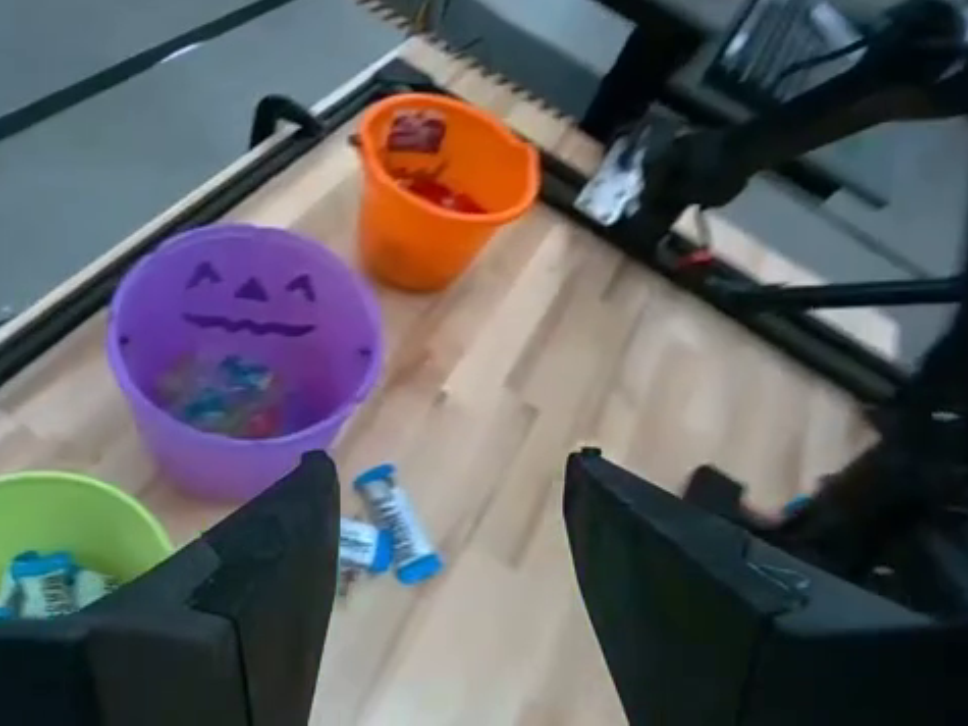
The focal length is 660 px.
* **sideways offset of the green bucket at column 33, row 510 from fingertips (meters; positive means left):** +0.218
* **remaining fingertip advance to the green bucket at column 33, row 510 (meters):** 0.227
* **finger-to-purple bucket at column 241, row 290 gap (meters):** 0.433
* **gripper-frame vertical shift to the green bucket at column 33, row 510 (meters; count down as positive):** +0.151
